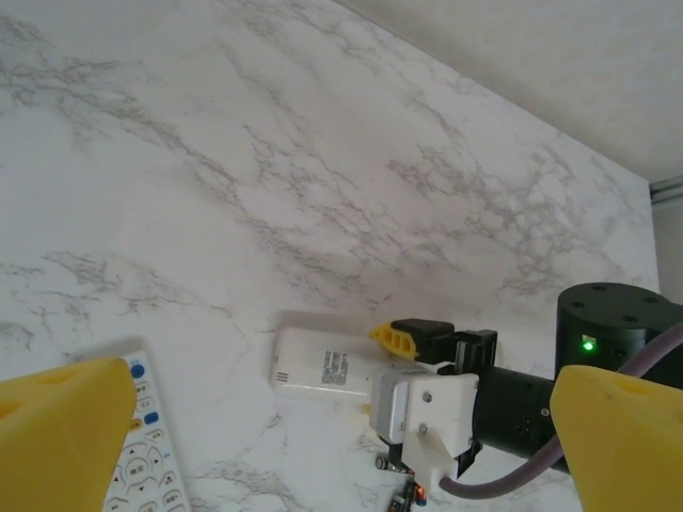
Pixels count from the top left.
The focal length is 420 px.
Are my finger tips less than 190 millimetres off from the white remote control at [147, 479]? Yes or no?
no
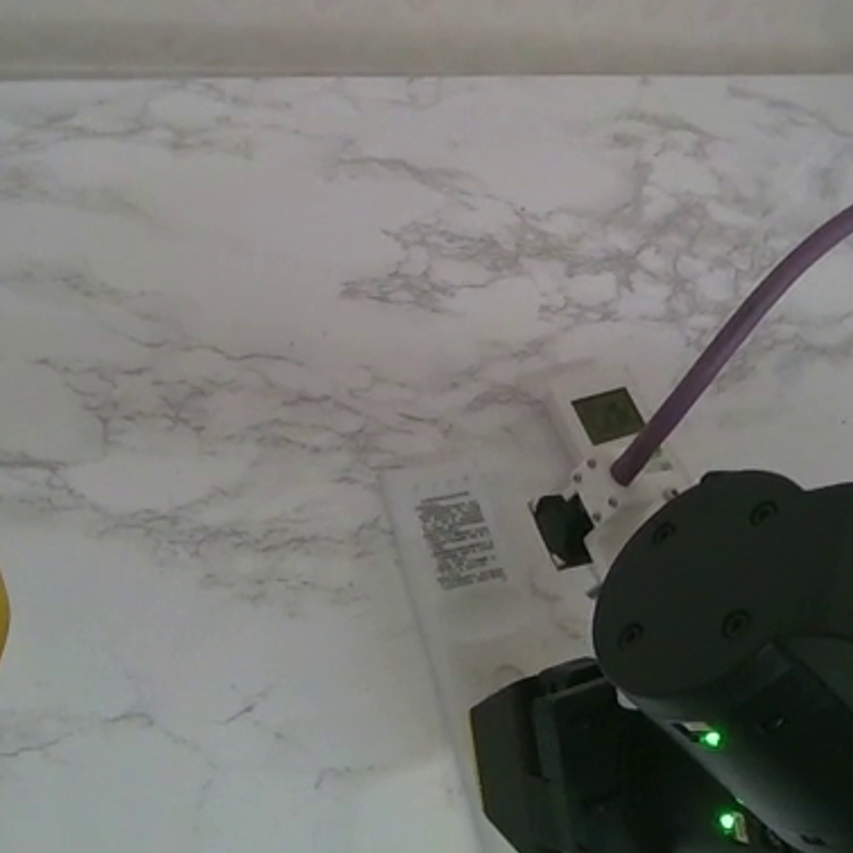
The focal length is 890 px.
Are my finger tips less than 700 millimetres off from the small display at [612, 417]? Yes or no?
yes
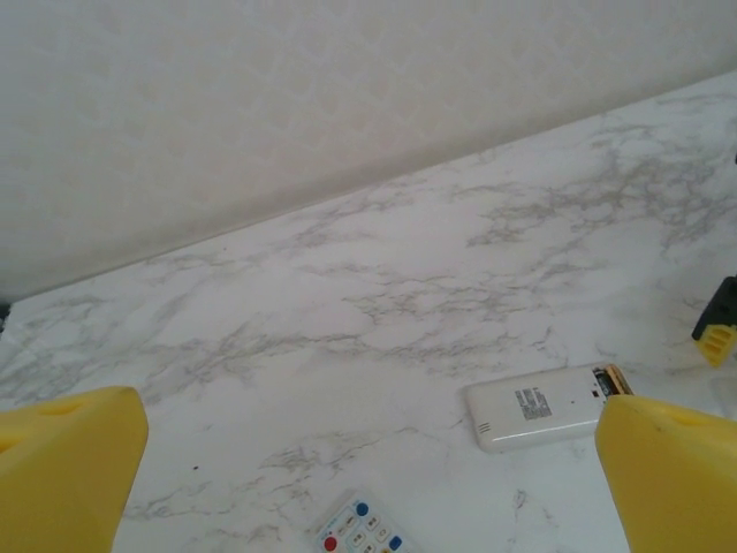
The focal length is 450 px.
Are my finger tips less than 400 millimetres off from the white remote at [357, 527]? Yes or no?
yes
